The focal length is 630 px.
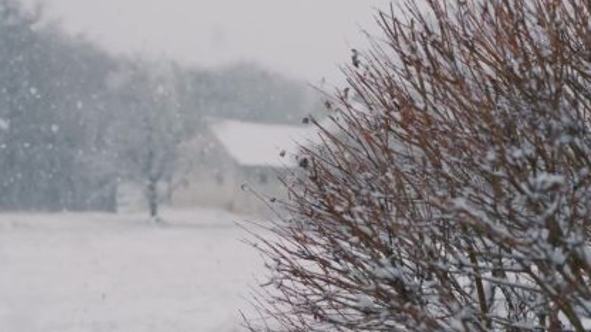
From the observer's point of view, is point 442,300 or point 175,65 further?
point 175,65

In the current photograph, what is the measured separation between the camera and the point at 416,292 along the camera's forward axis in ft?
9.72

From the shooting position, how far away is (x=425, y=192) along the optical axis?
10.1 ft

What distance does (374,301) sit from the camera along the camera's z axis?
3.23m

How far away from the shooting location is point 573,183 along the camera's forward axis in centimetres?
271

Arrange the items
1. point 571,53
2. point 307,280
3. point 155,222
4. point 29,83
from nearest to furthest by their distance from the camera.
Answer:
1. point 571,53
2. point 307,280
3. point 155,222
4. point 29,83

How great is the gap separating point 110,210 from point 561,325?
48.0 meters

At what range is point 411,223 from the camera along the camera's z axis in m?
2.93

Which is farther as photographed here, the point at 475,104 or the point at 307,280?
the point at 307,280

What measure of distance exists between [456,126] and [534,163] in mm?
496

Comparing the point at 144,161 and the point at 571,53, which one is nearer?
the point at 571,53

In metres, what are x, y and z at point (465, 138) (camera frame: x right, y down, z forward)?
(0.78, -0.13, 2.95)

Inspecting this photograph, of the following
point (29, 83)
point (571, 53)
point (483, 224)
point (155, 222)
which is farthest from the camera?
point (29, 83)

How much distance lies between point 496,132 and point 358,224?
34.0 inches

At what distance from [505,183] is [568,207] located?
33 centimetres

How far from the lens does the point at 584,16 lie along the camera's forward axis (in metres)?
2.83

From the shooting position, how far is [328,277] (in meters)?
3.28

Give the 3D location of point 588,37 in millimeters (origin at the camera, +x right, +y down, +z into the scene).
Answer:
(1218, -537, 2689)

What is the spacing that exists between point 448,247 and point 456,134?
550 millimetres

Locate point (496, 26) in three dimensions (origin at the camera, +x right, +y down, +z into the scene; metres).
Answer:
(0.92, -0.64, 2.93)

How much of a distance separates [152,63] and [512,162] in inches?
1779

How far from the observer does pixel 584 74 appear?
296 cm

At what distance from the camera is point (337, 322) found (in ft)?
11.1
